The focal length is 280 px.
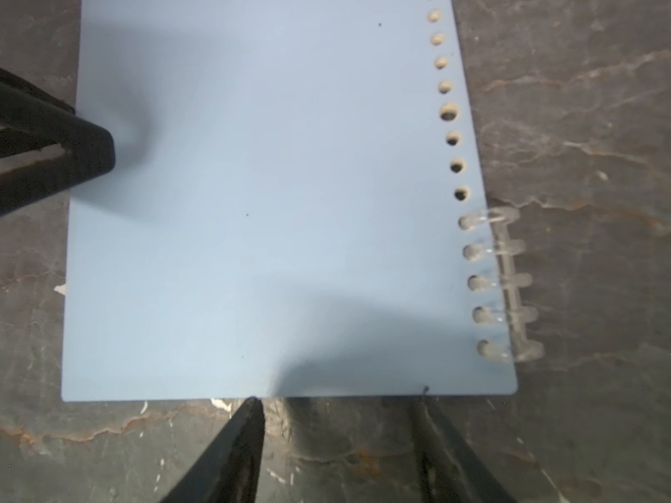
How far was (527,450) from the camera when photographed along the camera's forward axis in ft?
0.29

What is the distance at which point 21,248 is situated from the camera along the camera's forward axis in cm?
15.0

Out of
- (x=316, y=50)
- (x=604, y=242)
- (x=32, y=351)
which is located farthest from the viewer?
(x=32, y=351)

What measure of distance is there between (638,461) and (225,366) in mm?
137

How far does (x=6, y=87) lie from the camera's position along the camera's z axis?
0.09 m

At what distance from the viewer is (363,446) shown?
0.328 feet

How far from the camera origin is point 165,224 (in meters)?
0.12

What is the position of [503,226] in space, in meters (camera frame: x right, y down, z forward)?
(0.059, -0.008, 0.098)

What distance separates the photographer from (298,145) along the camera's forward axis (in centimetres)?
11.5

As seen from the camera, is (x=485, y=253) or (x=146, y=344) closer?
(x=485, y=253)

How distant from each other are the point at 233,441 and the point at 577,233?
12.0 centimetres

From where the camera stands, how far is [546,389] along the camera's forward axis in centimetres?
9.0

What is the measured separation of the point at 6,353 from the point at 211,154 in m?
0.14

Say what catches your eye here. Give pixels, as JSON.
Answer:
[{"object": "closed light-blue wire-bound rectangular notebook", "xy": [270, 218]}]

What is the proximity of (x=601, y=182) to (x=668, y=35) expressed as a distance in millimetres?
51

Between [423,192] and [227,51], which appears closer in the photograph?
[423,192]

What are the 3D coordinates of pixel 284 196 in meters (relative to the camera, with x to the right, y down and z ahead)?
(-0.020, -0.021, 0.113)

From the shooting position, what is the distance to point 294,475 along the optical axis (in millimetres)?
105
